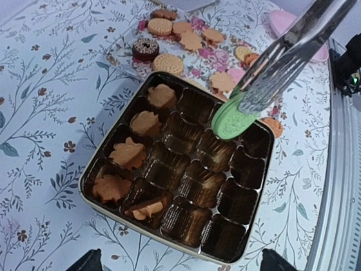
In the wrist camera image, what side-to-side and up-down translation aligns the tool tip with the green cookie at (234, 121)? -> Right: 38 millimeters and up: 40 millimeters.
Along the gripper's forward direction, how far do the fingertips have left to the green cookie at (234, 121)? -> 89 millimeters.
